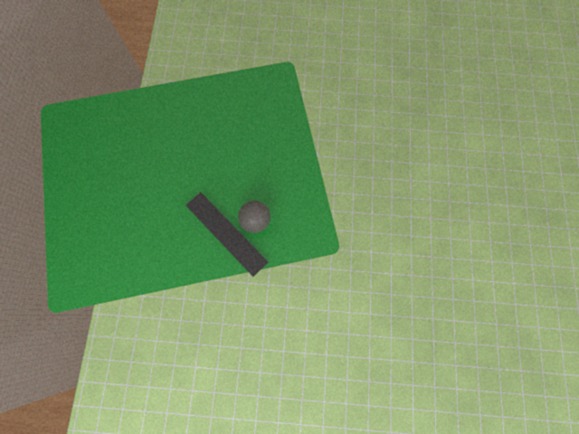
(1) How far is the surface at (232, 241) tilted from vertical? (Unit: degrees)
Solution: 90 deg.
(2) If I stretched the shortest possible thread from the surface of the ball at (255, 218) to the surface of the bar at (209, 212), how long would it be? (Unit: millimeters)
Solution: 10 mm.
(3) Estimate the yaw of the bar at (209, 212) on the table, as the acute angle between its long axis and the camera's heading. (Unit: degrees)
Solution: 45 deg.
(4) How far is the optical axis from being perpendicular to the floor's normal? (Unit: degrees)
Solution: 75 deg.
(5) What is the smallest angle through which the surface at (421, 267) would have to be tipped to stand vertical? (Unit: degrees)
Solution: 90 deg.
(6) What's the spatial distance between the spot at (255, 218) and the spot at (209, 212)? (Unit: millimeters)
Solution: 78 mm.
